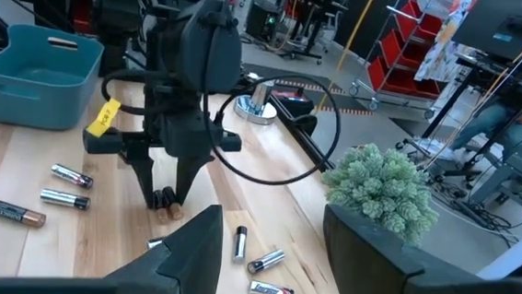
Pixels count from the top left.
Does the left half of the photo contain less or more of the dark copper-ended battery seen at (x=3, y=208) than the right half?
more

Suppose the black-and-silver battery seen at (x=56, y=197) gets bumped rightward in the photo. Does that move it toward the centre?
yes

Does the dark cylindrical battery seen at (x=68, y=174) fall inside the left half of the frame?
yes

